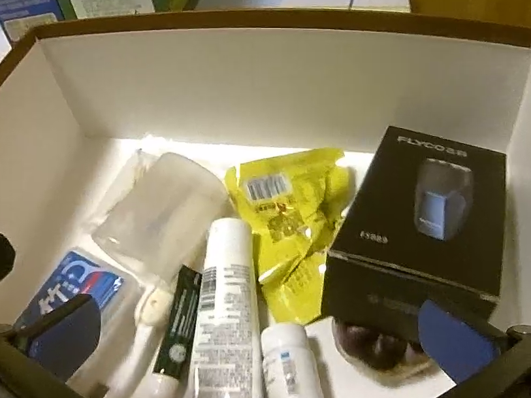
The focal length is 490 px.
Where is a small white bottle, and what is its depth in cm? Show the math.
Location: (293, 373)
Edges: (264, 376), (318, 368)
Apparent size = sqrt((318 - 264)**2 + (376 - 368)**2) = 55 px
Physical size ~ 2.8 cm
Depth = focal length * physical size / apparent size = 490 * 2.8 / 55 = 24.9 cm
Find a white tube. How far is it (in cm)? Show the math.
Location: (226, 319)
Edges: (195, 328), (259, 324)
Apparent size = sqrt((259 - 195)**2 + (328 - 324)**2) = 64 px
Physical size ~ 3.5 cm
Depth = focal length * physical size / apparent size = 490 * 3.5 / 64 = 26.8 cm
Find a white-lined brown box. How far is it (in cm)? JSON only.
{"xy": [280, 70], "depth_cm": 30.9}
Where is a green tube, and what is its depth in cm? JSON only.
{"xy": [175, 324], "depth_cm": 26.8}
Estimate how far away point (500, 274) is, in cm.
19.8
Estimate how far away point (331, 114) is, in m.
0.326
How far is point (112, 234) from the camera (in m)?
0.303
